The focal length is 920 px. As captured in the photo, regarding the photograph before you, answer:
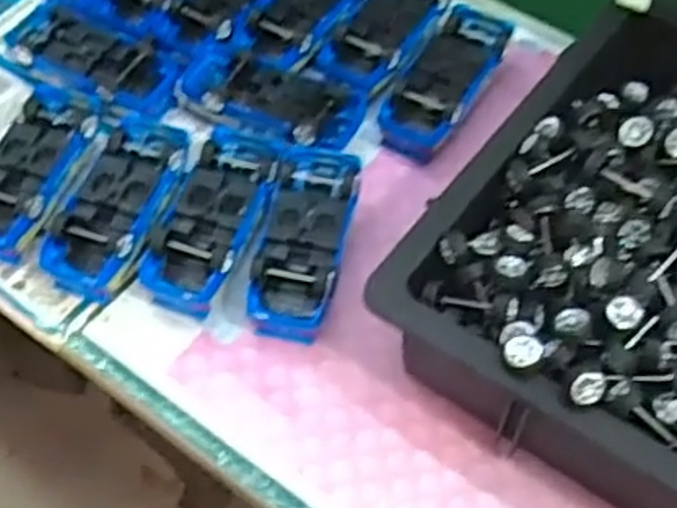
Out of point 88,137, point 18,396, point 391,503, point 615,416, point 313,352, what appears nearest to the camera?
point 615,416

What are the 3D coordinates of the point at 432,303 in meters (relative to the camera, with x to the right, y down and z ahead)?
(0.051, 0.027, 0.505)

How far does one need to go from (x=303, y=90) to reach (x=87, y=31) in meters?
0.175

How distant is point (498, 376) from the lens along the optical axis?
18.49 inches

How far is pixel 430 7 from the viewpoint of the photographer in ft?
2.430

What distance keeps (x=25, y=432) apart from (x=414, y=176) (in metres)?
0.927

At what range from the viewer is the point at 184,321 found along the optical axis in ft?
1.917

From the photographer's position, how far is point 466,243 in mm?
506

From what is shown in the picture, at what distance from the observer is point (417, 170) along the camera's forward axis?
2.212 feet

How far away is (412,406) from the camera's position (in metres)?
0.551

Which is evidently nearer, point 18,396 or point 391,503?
point 391,503

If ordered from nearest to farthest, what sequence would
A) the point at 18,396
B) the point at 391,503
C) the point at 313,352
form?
the point at 391,503 < the point at 313,352 < the point at 18,396

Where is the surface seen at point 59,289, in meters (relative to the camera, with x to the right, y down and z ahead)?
(-0.182, 0.023, 0.596)

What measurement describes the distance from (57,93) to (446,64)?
28.7 cm

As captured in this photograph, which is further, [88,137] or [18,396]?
[18,396]

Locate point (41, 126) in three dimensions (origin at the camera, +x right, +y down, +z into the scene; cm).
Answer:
(-20.7, -8.9, 64.2)

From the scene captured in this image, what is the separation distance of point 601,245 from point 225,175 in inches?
10.19

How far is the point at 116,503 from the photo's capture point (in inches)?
50.84

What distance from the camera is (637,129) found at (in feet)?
1.779

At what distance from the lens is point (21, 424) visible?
1371 millimetres

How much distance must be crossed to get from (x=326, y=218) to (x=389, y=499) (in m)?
0.178

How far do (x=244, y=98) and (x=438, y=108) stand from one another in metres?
0.140

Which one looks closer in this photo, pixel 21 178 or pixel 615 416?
pixel 615 416
